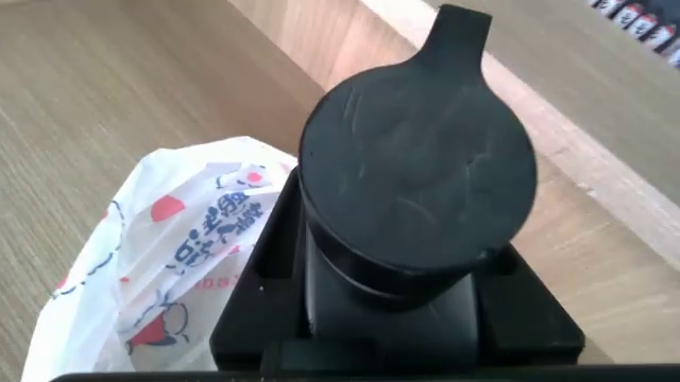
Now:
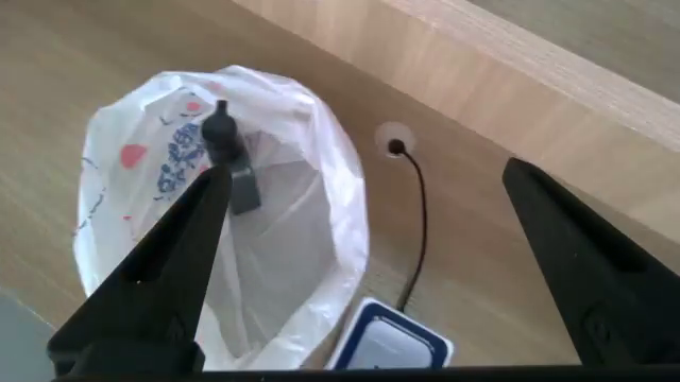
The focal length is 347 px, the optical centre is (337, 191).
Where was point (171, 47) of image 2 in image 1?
[229, 93]
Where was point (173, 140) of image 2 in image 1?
[216, 204]
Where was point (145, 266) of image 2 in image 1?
on the gripper
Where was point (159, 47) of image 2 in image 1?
[217, 89]
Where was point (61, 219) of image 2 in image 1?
[34, 250]
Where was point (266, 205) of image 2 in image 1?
hidden
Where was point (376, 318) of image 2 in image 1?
out of view
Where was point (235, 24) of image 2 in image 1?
[299, 92]
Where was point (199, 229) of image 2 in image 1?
on the gripper
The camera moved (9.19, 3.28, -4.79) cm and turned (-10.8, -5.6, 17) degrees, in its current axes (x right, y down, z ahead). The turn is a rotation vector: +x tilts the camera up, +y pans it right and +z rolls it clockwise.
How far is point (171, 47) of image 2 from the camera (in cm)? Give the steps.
Match in image 1: (229, 93)
Lens distortion: small
With the camera's turn undone = (229, 93) rotated by (10.8, 5.6, -17) degrees = (225, 56)
Parallax in x = 225 - 171 = 54 px
Pixels from centre = 225 - 337 = -112 px
Depth = (focal length * move right - pixels from centre * move ahead) / parallax = (347 * 9.19 - (-112) * (-4.79)) / 54 = (3188.93 - 536.48) / 54 = 2652.45 / 54 = 49.1 cm
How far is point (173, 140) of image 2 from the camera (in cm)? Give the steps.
Match in image 1: (216, 204)
Lens distortion: small
With the camera's turn undone = (216, 204) rotated by (10.8, 5.6, -17) degrees = (252, 169)
Parallax in x = 252 - 173 = 79 px
Pixels from centre = 252 - 337 = -85 px
Depth = (focal length * move right - pixels from centre * move ahead) / parallax = (347 * 9.19 - (-85) * (-4.79)) / 79 = (3188.93 - 407.15) / 79 = 2781.78 / 79 = 35.2 cm
